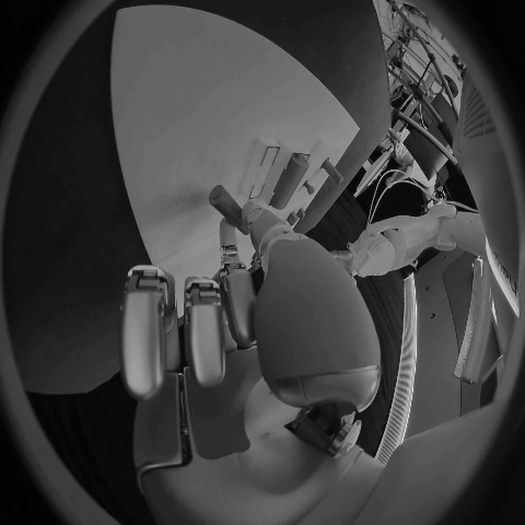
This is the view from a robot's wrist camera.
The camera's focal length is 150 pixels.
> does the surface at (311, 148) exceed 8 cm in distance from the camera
yes
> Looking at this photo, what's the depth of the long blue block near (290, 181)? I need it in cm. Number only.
16.1
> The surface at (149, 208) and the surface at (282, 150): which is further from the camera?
surface at (282, 150)
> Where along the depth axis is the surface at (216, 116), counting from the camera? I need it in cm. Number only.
8.2
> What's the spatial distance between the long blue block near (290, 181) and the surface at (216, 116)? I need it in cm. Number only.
10.3
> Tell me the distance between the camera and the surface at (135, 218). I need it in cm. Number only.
9.0
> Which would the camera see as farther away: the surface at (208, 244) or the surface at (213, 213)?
surface at (208, 244)
